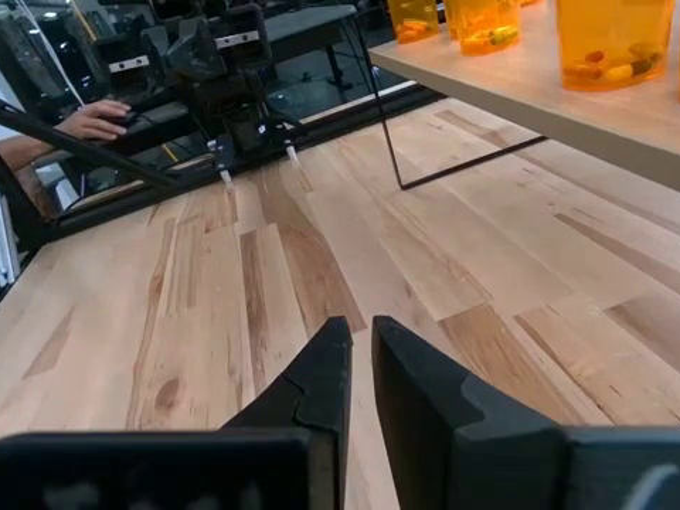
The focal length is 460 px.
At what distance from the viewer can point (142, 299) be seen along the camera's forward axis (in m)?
0.452

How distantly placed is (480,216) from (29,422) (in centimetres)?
40.4

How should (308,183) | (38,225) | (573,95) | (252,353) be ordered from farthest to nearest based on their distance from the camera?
(38,225)
(308,183)
(252,353)
(573,95)

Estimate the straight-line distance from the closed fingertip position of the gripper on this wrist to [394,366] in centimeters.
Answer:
2.8

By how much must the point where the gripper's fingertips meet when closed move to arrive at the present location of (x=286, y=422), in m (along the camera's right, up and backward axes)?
(-0.013, -0.003, 0.051)

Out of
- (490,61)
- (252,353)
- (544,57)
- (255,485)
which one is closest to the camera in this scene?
(255,485)

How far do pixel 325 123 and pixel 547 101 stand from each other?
57.5 cm

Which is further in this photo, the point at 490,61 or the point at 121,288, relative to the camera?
the point at 121,288

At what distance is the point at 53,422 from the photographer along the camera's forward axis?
33.0cm

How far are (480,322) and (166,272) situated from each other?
33.4cm

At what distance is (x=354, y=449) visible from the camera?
0.250m

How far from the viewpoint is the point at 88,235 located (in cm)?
65.4

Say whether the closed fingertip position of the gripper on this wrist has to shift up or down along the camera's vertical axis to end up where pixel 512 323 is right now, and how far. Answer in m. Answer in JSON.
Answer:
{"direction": "down", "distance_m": 0.025}

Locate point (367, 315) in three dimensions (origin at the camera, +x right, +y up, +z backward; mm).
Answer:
(20, -44, -340)

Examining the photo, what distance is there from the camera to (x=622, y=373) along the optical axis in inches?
9.74

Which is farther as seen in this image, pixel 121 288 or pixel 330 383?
pixel 121 288

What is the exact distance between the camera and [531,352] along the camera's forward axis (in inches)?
10.78

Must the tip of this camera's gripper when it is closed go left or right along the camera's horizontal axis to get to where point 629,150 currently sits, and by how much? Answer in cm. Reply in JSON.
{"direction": "right", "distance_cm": 8.7}

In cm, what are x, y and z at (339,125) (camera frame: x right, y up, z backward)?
(-0.2, 20.4, -72.3)

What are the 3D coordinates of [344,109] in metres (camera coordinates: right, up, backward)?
(0.008, 0.243, -0.769)

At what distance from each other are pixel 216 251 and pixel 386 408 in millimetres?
433

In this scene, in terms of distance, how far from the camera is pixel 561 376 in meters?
0.255

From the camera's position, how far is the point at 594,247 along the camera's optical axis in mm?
337

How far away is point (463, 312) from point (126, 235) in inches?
18.92

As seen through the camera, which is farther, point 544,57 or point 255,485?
point 544,57

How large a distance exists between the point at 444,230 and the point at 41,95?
3.846 metres

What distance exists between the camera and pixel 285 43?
0.994 metres
